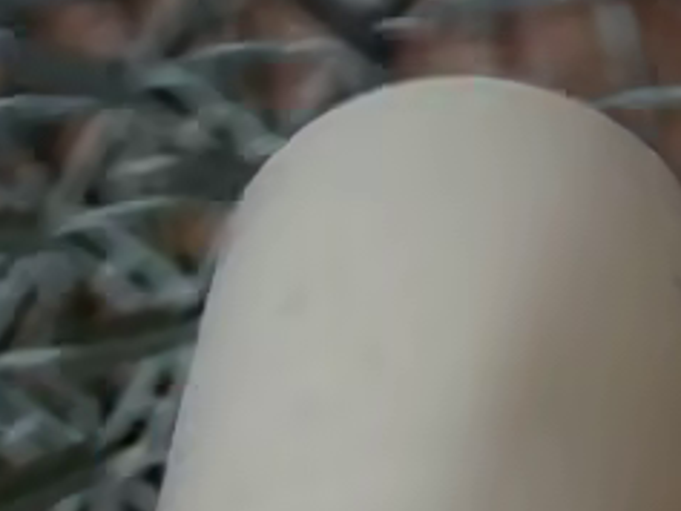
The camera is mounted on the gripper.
<question>Distance of the small white cup @ x=475, y=411 from the lens?</question>
<answer>6.4 cm</answer>
<question>How much distance separates the camera from the spot at pixel x=472, y=380?</question>
<answer>6.6 cm</answer>
<question>Depth of the spot at pixel x=18, y=179 from the viewer?</question>
<answer>31.9 cm</answer>
<question>I want to know how far the spot at pixel x=283, y=500 is from the camera.</question>
<answer>6.6 cm</answer>
<question>distance the spot at pixel x=351, y=1 and the small white cup @ x=475, y=411</question>
<answer>23.8 cm</answer>
